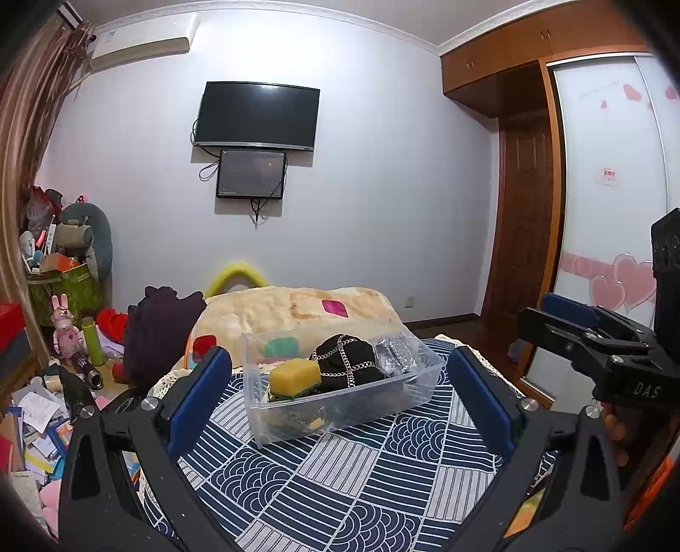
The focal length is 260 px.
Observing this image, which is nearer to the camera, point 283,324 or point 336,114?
point 283,324

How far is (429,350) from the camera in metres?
0.34

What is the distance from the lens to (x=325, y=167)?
61.55 inches

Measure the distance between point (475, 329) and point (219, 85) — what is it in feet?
9.10

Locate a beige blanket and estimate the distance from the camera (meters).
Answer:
(289, 309), 0.816 meters

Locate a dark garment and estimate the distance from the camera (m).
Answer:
[157,331], 0.601 m

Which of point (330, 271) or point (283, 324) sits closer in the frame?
point (283, 324)

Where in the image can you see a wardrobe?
(607, 191)

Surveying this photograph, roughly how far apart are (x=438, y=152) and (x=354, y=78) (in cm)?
87.0

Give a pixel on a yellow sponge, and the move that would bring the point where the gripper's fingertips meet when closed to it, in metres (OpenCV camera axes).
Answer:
(295, 375), offset (-0.047, 0.071, 0.126)

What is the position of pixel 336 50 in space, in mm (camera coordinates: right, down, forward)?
(-30, -1597, 1350)

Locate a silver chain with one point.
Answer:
(344,356)

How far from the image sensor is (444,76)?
163.3 centimetres

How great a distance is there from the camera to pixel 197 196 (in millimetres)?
1342

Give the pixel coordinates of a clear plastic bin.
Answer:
(420, 389)

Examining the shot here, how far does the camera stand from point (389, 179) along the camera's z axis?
1733mm

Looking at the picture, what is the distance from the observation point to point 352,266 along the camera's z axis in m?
1.80

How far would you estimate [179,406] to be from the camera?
6.8 cm

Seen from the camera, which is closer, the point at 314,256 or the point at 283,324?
the point at 283,324

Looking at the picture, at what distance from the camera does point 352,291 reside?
1.05m

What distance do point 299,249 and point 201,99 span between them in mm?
1170

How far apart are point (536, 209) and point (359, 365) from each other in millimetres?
2181

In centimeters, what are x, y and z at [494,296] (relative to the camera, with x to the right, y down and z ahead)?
(144.3, 20.2, 215.2)
